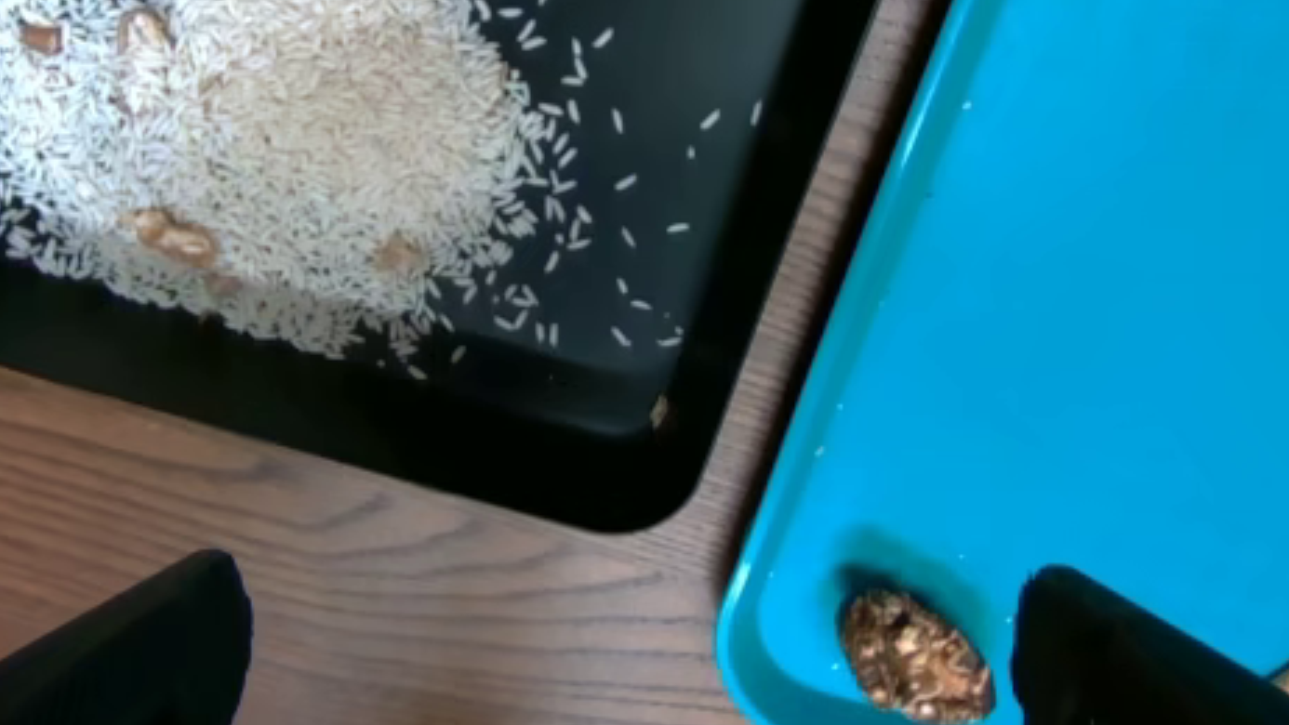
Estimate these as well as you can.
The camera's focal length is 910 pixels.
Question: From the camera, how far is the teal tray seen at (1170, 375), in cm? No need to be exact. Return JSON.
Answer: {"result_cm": 27}

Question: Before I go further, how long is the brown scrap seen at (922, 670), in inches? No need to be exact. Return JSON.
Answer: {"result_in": 2}

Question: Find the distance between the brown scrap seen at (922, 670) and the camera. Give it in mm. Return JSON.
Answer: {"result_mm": 277}

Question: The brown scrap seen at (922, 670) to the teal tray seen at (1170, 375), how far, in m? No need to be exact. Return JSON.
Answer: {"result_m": 0.12}

